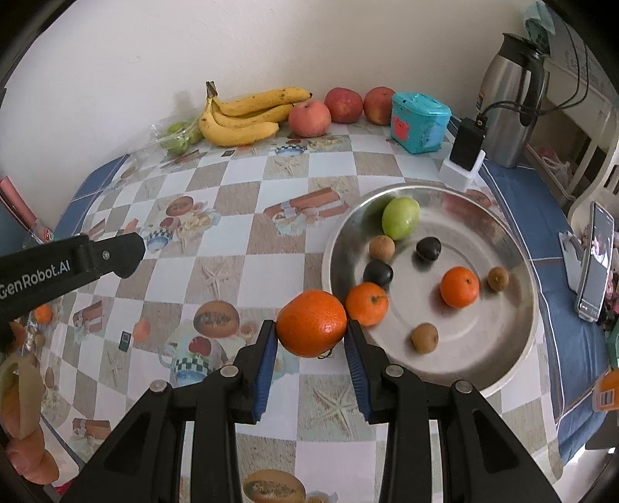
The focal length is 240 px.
(1) Estimate the distance from the camera to the brown fruit near (424,337). Give it in centimeters. Roughly is fine.
Solution: Roughly 17 cm from the viewpoint.
(2) What's the distance from my viewpoint to the metal plate near (484,339) in centimeters? Roughly is fine.
Solution: It's roughly 18 cm from the lens.
(3) narrower than 2 cm, the orange near (310,325)? True or false?
Solution: False
(4) How far does the orange near (310,325) lie from the point of view of this shot in centimeters? Roughly is fine.
Solution: Close to 10 cm.
